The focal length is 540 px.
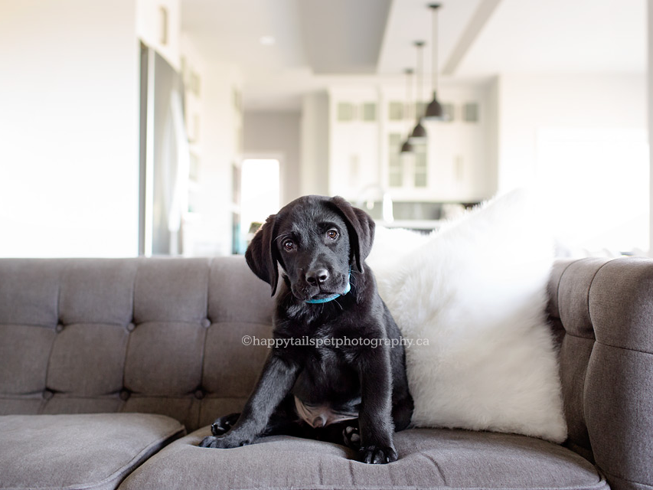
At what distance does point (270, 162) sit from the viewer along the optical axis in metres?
11.5

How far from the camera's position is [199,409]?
164cm

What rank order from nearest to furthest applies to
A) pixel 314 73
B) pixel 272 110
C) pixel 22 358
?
pixel 22 358 → pixel 314 73 → pixel 272 110

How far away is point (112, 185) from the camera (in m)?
3.75

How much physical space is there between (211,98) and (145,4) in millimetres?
3719

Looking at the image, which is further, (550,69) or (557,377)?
(550,69)

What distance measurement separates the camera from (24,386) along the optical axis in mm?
1677

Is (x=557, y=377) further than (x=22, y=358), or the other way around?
(x=22, y=358)

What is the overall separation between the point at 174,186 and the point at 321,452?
12.5 feet

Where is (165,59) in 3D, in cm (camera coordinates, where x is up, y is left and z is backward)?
(153, 133, -442)

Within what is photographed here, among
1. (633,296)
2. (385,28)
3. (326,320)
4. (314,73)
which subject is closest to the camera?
(633,296)

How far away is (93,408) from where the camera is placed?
166 centimetres

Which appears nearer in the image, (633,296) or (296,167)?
(633,296)

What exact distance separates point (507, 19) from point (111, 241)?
4262 mm

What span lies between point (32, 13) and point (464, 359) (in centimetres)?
374

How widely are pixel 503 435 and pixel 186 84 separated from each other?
20.4ft

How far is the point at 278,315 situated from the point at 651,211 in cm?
315

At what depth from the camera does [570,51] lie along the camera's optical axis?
6375mm

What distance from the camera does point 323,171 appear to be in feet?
30.6

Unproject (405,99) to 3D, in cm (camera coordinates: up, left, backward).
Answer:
(227, -123, -843)

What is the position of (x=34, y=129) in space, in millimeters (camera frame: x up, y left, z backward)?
(790, 1986, -3642)

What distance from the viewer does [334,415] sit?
4.54ft

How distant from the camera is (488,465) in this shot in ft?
3.59
